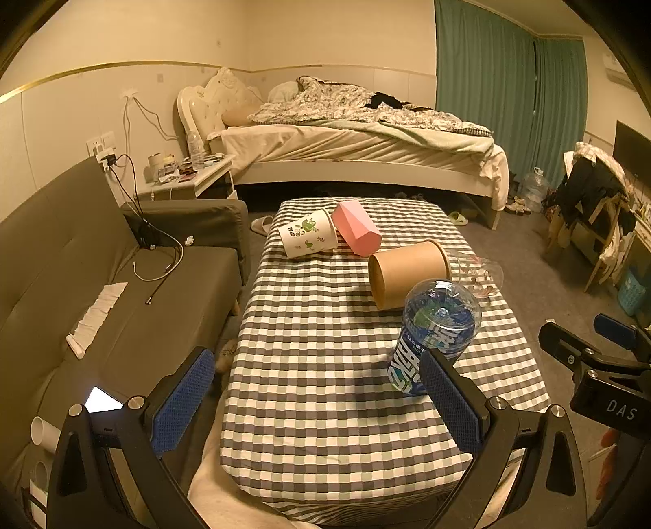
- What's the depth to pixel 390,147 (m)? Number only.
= 1.241
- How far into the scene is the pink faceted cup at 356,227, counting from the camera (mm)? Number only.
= 385
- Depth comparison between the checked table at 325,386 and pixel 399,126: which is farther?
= pixel 399,126
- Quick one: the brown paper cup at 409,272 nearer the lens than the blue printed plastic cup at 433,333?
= nope
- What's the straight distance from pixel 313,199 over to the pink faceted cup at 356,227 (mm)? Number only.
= 236
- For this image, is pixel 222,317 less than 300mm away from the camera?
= nope
